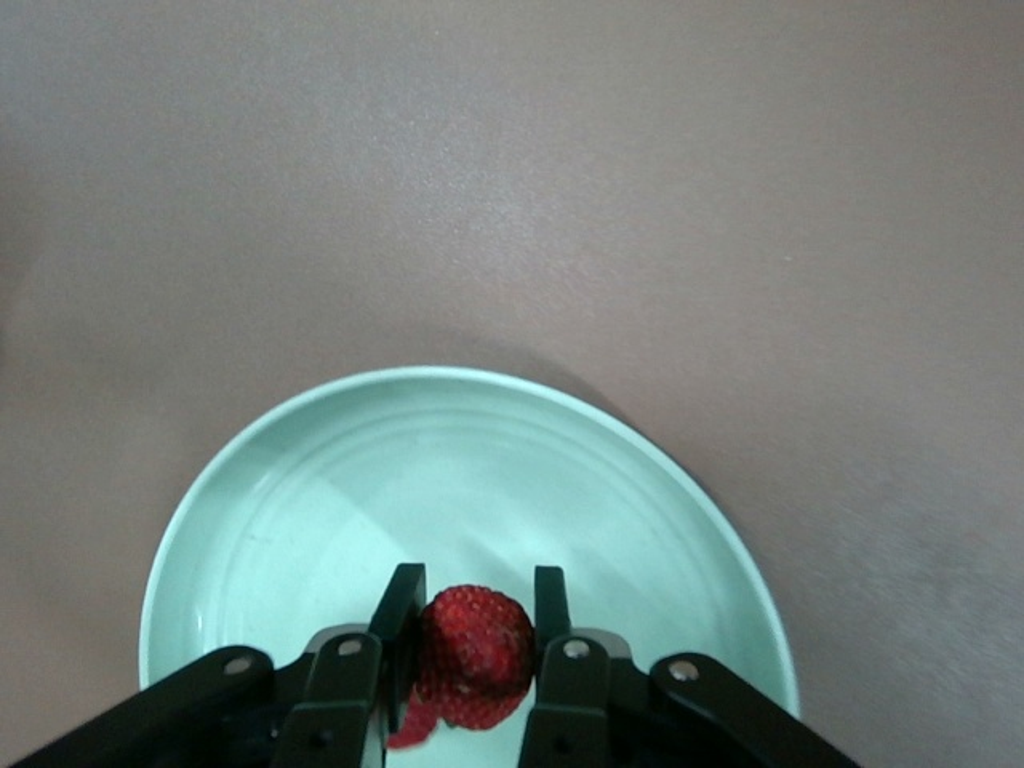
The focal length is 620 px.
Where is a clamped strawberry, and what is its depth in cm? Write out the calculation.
Pixel: (474, 642)
Edge pixels: (456, 726), (491, 589)
Size in the image = √((491 − 456)² + (726 − 589)²) = 141 px
Actual size ≈ 3.1 cm
Distance = focal length × actual size / size in the image = 620 × 3.1 / 141 = 13.6 cm
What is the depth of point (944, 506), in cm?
17.8
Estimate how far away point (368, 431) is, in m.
0.191
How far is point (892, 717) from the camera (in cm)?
18.5
